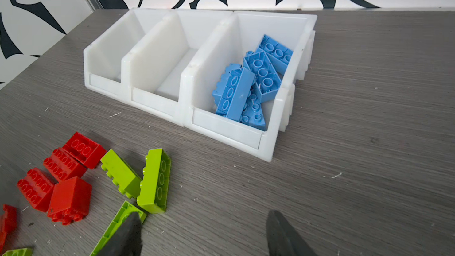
(1) Pick left or right: where is the green brick near (151, 200) relative to the gripper in the picture?
A. left
B. right
Solution: A. left
(2) In this image, would the green brick near (151, 200) be right or left of the blue lego near (278, 53)?
A. right
B. left
Solution: B. left
(3) In the camera image, which side of the small blue brick near (217, 92) is the gripper on: left or right?
A. right
B. left
Solution: B. left
